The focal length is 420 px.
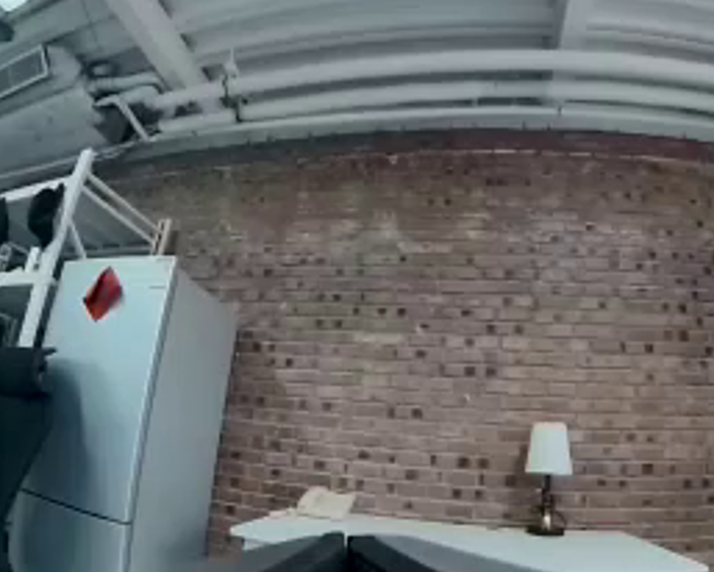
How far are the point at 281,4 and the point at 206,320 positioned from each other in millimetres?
1554

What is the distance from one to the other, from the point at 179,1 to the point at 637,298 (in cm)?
252.3

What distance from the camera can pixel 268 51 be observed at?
6.942 ft

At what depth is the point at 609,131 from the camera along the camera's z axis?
1.913m

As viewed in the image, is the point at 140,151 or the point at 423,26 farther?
the point at 140,151

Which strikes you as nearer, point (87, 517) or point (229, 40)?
point (87, 517)

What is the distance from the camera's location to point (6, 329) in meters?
1.412

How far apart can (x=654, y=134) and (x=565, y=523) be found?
188.6 cm

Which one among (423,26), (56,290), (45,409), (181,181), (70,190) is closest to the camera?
(45,409)

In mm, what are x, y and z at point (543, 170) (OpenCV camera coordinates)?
(869, -552, 1884)

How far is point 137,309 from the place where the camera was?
1246 mm

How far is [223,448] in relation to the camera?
1629 mm

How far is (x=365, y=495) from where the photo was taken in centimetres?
146.8

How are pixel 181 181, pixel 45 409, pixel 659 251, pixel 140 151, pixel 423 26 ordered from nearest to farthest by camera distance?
pixel 45 409
pixel 659 251
pixel 423 26
pixel 181 181
pixel 140 151

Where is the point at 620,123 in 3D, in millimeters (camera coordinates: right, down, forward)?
(1276, -812, 1832)

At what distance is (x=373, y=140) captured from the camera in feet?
6.950

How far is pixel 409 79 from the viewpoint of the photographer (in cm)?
190.2

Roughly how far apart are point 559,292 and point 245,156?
1716 mm

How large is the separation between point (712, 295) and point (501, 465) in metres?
1.187

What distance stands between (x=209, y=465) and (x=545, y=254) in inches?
64.49

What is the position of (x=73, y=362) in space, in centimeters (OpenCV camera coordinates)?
(-94.2, 23.7, 121.3)

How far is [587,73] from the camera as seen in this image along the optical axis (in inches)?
69.10
